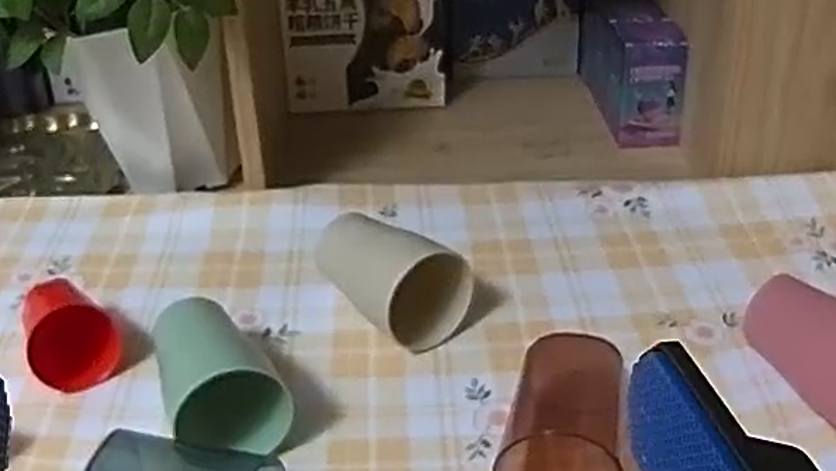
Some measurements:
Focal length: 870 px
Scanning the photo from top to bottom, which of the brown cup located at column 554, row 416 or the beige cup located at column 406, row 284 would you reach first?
The beige cup.
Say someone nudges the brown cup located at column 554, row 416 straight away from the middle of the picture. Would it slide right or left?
Right.
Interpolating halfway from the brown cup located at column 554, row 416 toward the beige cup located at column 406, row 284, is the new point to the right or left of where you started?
Left.
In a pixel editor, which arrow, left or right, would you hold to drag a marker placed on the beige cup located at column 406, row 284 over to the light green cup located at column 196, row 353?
Left.
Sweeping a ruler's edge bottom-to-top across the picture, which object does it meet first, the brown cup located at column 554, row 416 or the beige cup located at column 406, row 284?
The brown cup.
